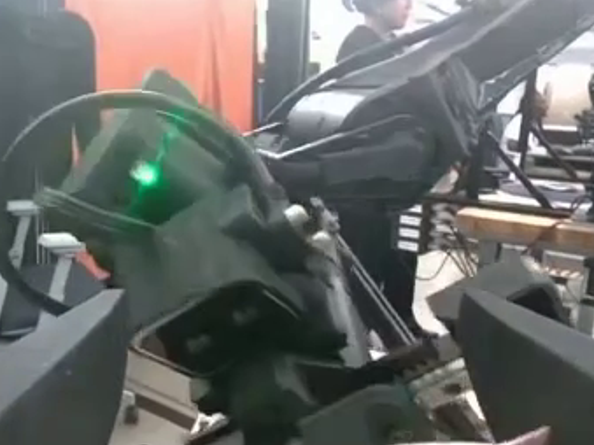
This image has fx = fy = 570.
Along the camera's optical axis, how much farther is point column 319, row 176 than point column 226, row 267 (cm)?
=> 9.1
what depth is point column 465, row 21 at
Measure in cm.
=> 31.4
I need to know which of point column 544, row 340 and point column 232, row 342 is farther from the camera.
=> point column 232, row 342
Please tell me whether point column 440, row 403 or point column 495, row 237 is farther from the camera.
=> point column 495, row 237
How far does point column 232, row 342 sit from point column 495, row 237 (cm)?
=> 171.4
